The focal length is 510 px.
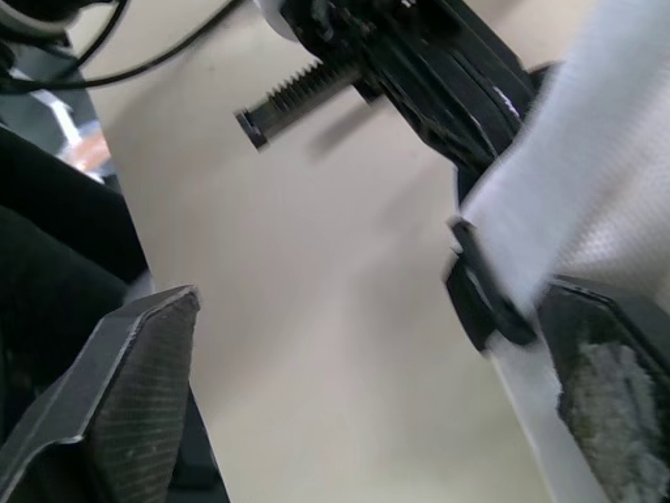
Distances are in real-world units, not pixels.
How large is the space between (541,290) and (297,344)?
0.14 metres

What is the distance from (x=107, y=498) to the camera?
0.06 m

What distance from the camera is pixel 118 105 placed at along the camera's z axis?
34.5 cm

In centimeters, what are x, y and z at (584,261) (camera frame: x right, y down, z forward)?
(4.6, 0.2, 9.5)

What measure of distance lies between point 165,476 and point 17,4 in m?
0.23

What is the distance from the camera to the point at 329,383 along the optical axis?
20.4cm

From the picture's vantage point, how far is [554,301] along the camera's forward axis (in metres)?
0.09

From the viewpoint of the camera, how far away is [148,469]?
72 mm

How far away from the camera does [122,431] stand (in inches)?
2.58

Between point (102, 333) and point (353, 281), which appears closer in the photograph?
point (102, 333)

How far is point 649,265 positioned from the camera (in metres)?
0.09

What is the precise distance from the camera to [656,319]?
74 millimetres

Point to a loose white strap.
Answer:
(585, 128)

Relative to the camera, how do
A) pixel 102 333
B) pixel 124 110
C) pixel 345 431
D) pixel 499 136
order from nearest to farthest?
pixel 102 333
pixel 499 136
pixel 345 431
pixel 124 110

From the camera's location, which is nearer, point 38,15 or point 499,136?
point 499,136

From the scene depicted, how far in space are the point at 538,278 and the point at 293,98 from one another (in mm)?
91

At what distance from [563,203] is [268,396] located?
0.16m

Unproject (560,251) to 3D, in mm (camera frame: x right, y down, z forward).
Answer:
(42, 0, 95)
